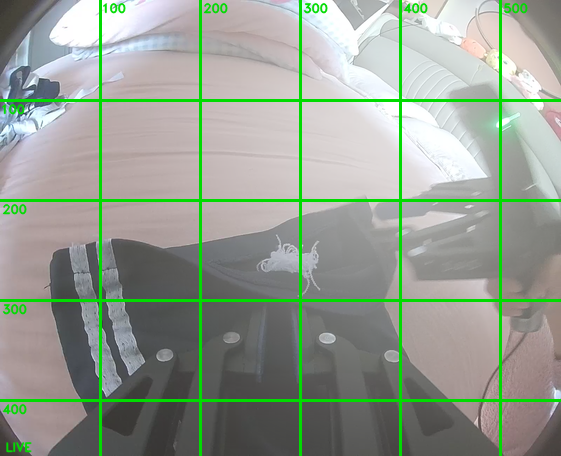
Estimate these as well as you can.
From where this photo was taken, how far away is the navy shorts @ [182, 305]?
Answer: Maybe 9.8cm.
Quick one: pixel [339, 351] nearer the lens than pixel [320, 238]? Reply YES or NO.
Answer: YES
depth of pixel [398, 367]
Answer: The camera is 6.0cm from pixel [398, 367].
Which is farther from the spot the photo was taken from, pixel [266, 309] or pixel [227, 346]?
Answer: Pixel [266, 309] is further.
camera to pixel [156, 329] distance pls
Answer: About 9.1cm from the camera.
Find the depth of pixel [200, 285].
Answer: Around 10.2cm.
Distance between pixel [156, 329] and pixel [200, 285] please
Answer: Roughly 3.5cm.
